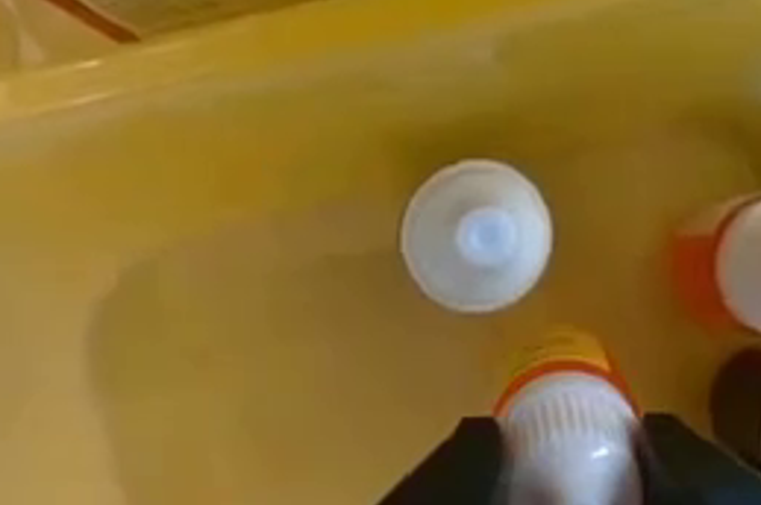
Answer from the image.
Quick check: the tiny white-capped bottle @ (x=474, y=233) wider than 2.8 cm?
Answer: No
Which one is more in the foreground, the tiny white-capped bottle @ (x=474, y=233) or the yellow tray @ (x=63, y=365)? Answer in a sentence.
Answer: The tiny white-capped bottle is closer.
